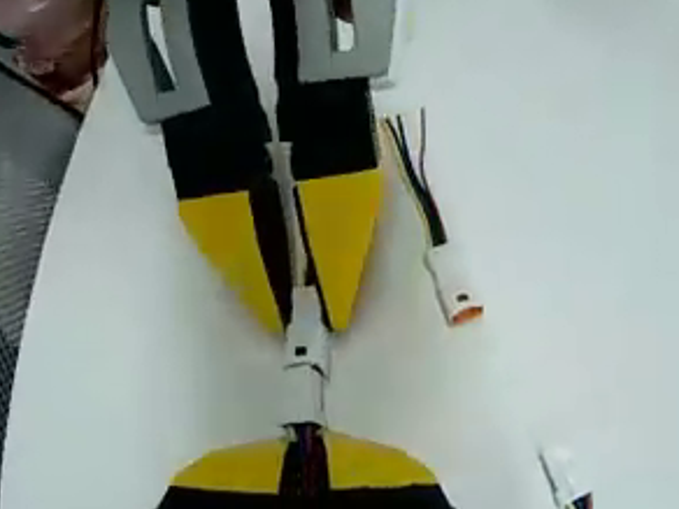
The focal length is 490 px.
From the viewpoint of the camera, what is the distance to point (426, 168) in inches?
7.40

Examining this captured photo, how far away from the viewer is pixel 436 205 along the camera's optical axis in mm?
173

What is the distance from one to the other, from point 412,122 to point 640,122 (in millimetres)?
106

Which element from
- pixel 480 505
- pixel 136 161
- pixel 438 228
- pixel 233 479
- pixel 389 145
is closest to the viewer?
pixel 233 479

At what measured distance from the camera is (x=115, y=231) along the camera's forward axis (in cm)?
19.7

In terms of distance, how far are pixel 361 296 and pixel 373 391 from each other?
0.033 m

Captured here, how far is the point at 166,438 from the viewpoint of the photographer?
137mm

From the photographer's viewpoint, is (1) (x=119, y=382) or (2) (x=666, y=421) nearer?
(2) (x=666, y=421)

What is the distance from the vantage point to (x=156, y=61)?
11.8 cm

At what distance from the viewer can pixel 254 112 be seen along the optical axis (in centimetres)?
12.7

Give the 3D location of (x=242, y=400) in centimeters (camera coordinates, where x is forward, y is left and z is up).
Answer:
(14.2, 2.8, -4.4)

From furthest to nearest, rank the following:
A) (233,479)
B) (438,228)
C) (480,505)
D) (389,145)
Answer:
(389,145), (438,228), (480,505), (233,479)

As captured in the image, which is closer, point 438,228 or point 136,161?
point 438,228

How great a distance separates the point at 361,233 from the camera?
12.4 centimetres

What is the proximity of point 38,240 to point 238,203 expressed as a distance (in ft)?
0.541

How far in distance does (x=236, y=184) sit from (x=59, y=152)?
0.627 feet

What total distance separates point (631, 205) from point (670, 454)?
0.092 meters

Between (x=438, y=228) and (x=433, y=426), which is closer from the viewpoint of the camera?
(x=433, y=426)

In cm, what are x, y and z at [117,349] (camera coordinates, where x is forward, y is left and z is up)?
(15.9, 7.8, -3.5)

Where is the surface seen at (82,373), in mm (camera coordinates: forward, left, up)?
(155, 90, -44)

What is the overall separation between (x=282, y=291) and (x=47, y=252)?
130mm

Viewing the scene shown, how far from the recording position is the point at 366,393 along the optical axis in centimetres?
13.8

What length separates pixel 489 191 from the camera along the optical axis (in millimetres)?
176
